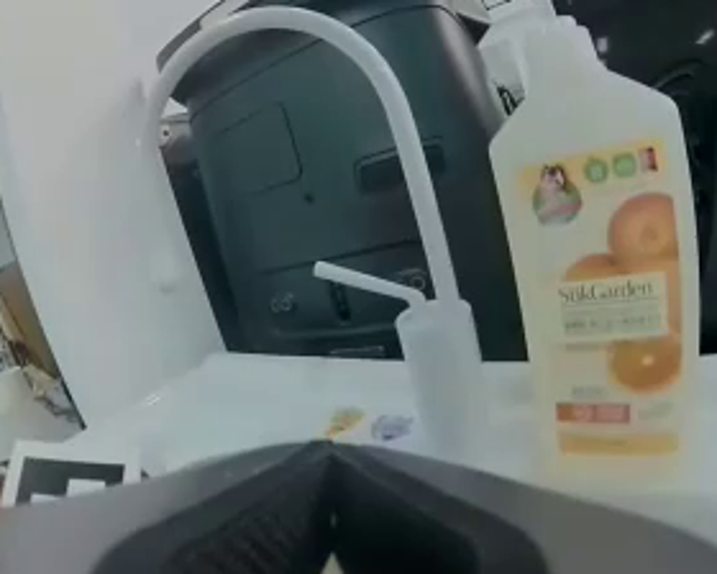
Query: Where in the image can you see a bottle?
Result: (592, 257)
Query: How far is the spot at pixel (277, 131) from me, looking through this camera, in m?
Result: 0.551 metres
